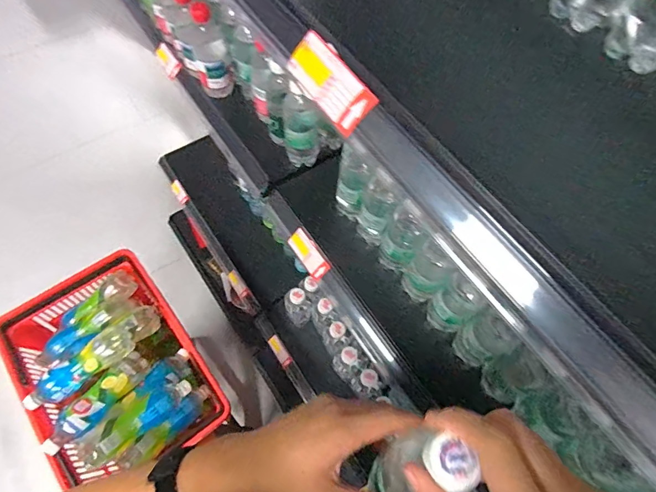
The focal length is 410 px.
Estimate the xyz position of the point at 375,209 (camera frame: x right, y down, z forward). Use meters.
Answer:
(0.073, -0.056, 0.629)

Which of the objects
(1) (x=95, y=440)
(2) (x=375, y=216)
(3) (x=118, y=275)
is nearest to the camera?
(2) (x=375, y=216)

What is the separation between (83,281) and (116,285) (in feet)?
0.251

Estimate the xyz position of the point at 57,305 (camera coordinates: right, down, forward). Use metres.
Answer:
(-0.627, 0.139, 0.952)

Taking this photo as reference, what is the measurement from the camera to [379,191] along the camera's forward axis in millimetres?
615

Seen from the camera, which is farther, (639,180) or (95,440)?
(95,440)

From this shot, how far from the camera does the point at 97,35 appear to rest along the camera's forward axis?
2.371 meters

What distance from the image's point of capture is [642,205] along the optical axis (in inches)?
14.07

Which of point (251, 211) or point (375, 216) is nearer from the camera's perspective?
point (375, 216)

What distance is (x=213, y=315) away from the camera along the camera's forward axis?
1576 millimetres

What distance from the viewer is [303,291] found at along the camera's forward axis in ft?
3.506

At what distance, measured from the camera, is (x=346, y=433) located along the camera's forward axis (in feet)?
1.016

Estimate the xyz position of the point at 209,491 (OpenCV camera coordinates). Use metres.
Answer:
(-0.095, 0.197, 0.330)

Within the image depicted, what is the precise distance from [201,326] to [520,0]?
1.455 metres

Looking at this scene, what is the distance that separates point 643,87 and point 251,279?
3.773 ft

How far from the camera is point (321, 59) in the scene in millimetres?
338

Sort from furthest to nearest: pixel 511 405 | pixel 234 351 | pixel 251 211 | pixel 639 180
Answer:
pixel 234 351 → pixel 251 211 → pixel 511 405 → pixel 639 180

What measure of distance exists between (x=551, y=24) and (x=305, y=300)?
837 mm

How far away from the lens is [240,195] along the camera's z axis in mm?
1341

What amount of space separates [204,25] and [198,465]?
0.688m

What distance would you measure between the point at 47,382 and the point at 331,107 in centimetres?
82.7

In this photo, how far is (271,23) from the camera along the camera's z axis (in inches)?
17.16
